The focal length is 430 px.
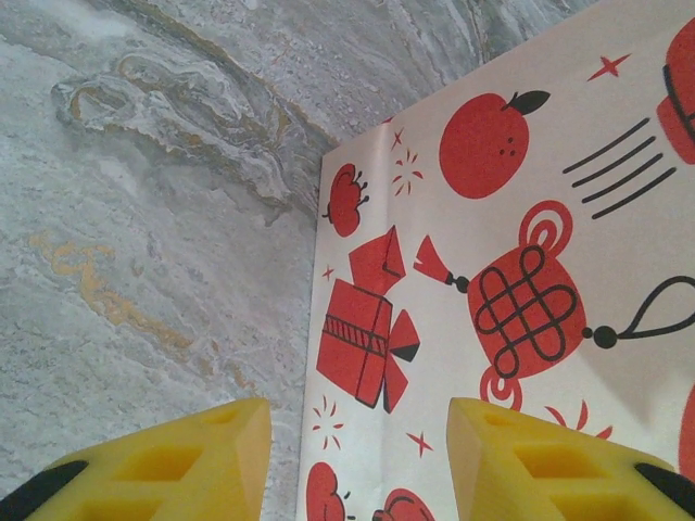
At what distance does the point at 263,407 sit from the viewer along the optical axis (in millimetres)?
87

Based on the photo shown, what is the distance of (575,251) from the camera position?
0.114m

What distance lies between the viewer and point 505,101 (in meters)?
0.140

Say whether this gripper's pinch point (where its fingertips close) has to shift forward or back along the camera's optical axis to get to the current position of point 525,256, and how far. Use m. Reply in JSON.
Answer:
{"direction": "forward", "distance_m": 0.033}

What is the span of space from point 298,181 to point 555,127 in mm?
134

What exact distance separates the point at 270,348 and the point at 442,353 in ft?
0.304

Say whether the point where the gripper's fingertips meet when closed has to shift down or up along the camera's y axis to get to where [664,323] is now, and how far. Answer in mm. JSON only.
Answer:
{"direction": "up", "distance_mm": 21}

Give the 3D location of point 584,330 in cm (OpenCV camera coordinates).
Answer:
(6.0, 1.8, 10.9)

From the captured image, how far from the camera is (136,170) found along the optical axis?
0.176 meters

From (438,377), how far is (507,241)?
5.3 centimetres

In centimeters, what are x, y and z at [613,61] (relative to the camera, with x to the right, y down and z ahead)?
(7.0, -5.3, 11.3)

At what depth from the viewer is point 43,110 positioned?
15.8 cm

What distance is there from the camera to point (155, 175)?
0.181 m

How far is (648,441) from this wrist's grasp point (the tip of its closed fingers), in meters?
0.066

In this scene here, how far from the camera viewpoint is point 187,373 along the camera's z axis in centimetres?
18.2

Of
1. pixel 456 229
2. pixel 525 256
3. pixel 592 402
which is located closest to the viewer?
pixel 592 402

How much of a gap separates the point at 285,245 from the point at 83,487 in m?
0.164

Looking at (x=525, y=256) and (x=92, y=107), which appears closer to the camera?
(x=525, y=256)

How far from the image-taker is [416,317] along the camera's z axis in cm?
16.1

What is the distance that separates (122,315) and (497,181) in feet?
0.492

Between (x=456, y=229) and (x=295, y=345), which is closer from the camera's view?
(x=456, y=229)

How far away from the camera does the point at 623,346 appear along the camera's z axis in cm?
10.1

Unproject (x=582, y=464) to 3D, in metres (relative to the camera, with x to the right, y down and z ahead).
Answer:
(0.036, 0.032, 0.066)

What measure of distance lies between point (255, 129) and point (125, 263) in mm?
89

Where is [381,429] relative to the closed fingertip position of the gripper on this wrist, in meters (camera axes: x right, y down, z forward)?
(0.010, 0.033, 0.079)

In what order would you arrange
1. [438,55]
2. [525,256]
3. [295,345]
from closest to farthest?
[525,256] → [295,345] → [438,55]
